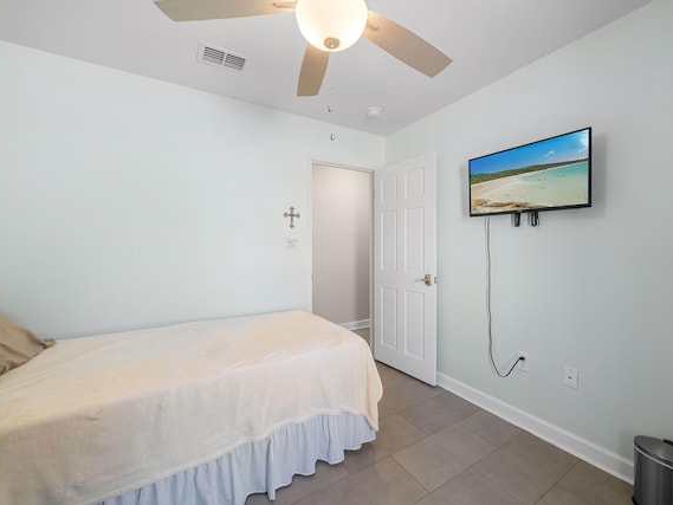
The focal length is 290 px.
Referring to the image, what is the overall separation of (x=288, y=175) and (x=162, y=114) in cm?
106

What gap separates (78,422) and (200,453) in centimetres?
49

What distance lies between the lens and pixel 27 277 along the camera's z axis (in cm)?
195

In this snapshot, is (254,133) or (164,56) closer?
(164,56)

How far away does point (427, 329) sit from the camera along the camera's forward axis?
2.64 metres

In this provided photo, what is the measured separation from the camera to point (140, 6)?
1.57 m

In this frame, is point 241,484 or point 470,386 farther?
point 470,386

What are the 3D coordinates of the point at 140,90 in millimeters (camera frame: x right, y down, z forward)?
(-1438, -1195, 2229)

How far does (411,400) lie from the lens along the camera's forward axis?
243 cm

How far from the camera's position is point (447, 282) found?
2604 millimetres

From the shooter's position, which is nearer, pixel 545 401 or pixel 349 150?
pixel 545 401

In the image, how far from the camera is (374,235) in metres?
3.28

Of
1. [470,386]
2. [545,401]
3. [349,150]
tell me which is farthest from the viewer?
[349,150]

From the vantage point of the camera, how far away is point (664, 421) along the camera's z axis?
4.63 ft

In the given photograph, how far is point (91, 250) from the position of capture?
210 centimetres

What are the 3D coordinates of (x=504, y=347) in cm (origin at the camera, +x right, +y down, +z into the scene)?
(127, 71, 215)

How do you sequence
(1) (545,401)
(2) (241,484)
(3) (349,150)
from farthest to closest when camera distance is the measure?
(3) (349,150)
(1) (545,401)
(2) (241,484)

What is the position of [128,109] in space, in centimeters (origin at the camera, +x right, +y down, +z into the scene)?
(-150, -104, 219)

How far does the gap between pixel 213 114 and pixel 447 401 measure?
3.08 metres

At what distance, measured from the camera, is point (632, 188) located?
1.51 meters

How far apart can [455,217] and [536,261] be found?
0.76 metres

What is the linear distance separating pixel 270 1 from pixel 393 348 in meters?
2.86

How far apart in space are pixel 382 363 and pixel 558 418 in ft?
5.43
